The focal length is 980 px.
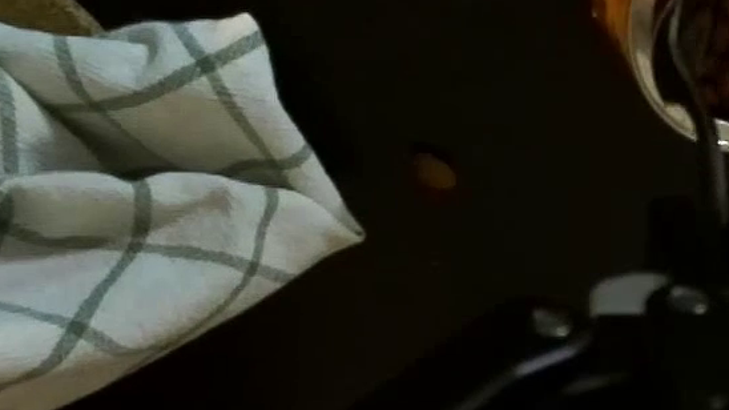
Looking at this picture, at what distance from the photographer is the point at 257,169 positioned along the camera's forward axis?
314 mm

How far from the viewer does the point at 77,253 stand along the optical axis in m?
0.306

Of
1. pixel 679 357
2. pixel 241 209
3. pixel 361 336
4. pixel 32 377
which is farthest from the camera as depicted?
pixel 361 336

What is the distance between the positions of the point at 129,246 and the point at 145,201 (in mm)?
16

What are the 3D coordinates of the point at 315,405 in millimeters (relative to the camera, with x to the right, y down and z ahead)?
(-18, 79, 399)

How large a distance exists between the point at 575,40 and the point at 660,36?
0.063 metres

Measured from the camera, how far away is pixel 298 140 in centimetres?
30.9

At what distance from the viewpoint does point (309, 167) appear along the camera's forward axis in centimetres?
31.3

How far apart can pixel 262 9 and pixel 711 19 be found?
0.143m

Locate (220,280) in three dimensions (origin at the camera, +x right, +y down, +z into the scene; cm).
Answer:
(-4.1, 2.2, 30.0)

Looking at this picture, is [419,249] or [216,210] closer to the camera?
[216,210]

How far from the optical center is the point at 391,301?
37.6 cm

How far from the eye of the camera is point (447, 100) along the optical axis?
0.337m

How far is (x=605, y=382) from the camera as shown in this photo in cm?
11.8

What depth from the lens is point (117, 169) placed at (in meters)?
0.324

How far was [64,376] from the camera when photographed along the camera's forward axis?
285mm

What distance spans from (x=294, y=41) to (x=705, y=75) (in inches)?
5.29

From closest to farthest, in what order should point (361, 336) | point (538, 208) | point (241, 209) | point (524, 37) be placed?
point (241, 209)
point (524, 37)
point (538, 208)
point (361, 336)

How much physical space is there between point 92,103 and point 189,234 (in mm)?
47

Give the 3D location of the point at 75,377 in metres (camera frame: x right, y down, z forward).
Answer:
(-0.078, 0.047, 0.288)

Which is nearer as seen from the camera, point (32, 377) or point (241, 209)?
point (32, 377)

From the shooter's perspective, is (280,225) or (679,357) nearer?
(679,357)

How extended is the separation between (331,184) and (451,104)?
52mm
